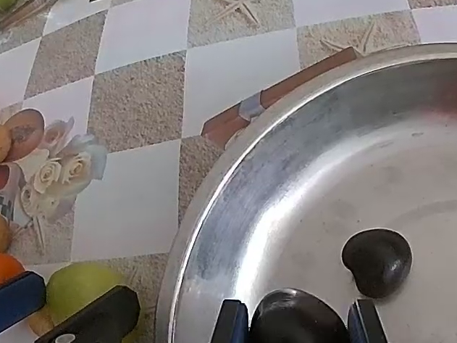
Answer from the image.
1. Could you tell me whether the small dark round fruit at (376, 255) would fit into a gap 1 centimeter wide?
no
